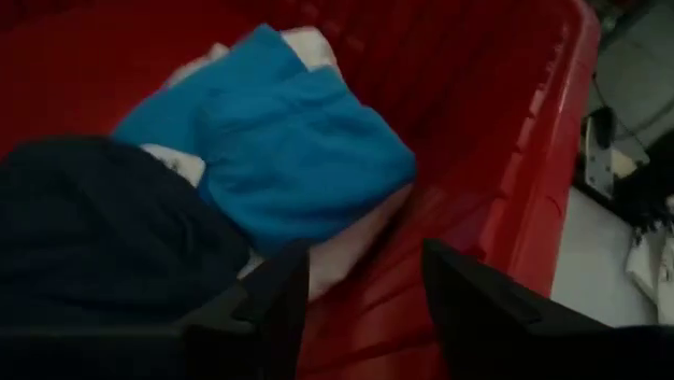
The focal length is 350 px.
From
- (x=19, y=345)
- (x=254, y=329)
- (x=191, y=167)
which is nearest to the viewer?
(x=19, y=345)

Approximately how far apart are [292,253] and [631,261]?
56.8 centimetres

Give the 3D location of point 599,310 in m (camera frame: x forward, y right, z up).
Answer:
(0.426, 0.330, -0.151)

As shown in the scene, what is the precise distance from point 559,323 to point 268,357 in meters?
0.051

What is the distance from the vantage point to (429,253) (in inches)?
3.84

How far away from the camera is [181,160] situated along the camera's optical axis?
0.235 m

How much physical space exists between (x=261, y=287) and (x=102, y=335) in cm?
3.7

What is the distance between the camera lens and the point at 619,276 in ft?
1.544

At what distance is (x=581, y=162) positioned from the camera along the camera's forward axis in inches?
20.88

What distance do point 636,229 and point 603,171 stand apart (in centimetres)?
9.5

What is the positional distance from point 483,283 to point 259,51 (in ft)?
0.858

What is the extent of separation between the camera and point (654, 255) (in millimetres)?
464

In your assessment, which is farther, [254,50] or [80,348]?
[254,50]

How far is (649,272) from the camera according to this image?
45.1 centimetres

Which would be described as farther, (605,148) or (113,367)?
(605,148)

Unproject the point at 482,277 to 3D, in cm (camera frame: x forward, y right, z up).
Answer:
(7.7, 3.2, -1.9)

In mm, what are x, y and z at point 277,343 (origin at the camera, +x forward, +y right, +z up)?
(67, -11, -30)

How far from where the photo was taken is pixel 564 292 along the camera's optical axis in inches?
16.73

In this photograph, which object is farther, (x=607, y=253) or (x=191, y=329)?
(x=607, y=253)

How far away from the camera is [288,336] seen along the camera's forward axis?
0.076 metres

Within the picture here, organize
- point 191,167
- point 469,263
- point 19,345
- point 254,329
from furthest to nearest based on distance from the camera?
point 191,167 → point 469,263 → point 254,329 → point 19,345

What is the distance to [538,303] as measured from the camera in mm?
65
